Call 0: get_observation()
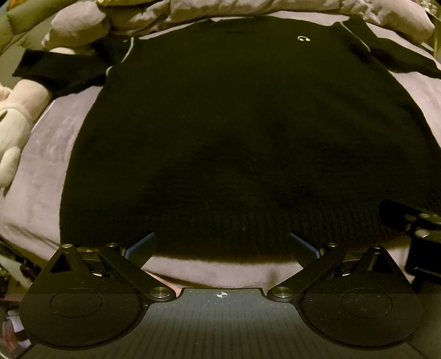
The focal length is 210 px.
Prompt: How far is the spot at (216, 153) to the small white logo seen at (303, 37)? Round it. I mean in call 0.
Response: 38cm

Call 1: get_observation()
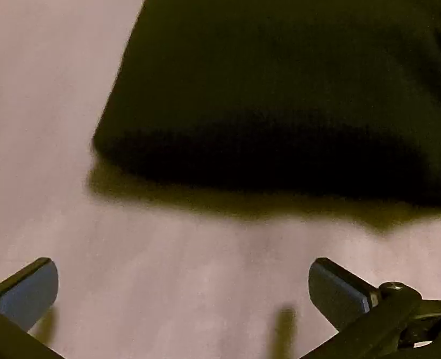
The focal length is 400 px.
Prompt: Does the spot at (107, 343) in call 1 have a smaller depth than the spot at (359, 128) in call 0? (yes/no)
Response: yes

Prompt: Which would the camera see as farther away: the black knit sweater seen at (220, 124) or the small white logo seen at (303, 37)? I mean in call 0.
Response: the small white logo

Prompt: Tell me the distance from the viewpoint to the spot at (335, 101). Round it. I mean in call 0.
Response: 23cm

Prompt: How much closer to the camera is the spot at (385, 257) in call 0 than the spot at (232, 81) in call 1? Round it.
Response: 11cm

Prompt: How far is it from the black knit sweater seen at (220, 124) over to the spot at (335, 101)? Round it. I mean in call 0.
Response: 16cm

